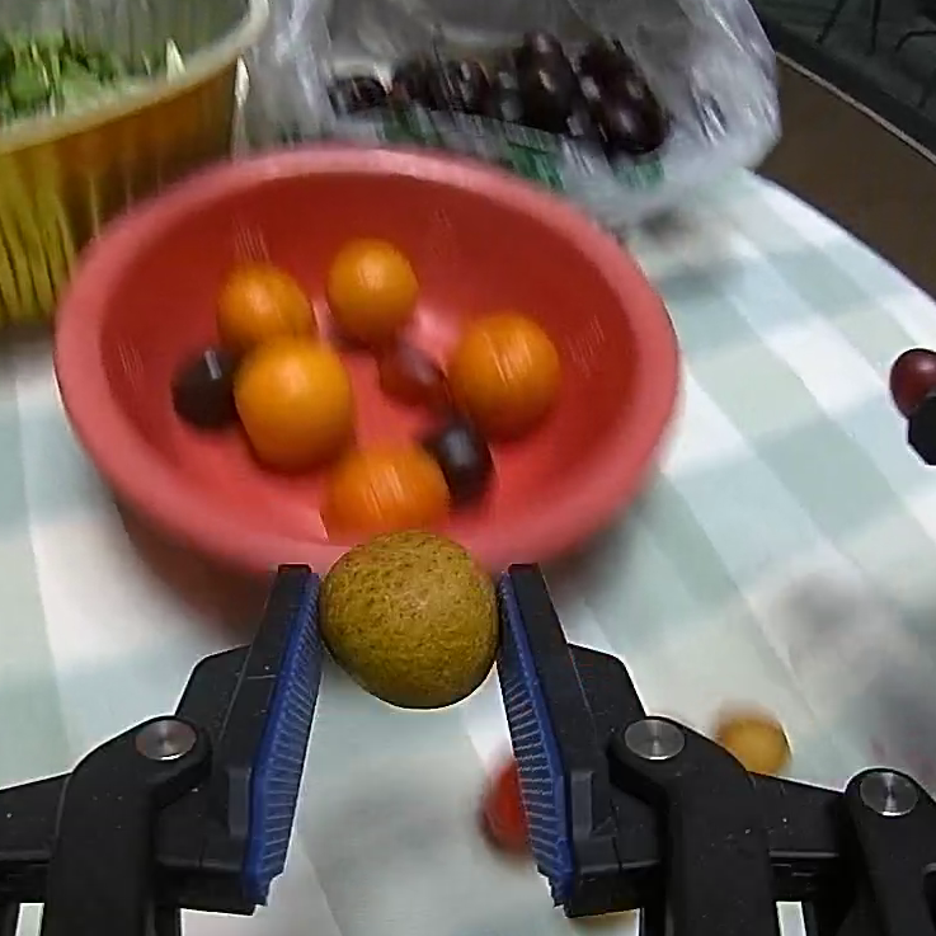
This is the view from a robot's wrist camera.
If a loop walks image rows from top to bottom, which of the speckled tan round fruit at (405,611) or the orange at (504,365) does it hit first? the orange
Making a collage where they overlap and the real depth order is kept, which of the speckled tan round fruit at (405,611) or the orange at (504,365) goes behind? the orange
If a lamp at the camera lit two equally pale objects, which would get less light, the orange at (504,365) or the speckled tan round fruit at (405,611)? the orange
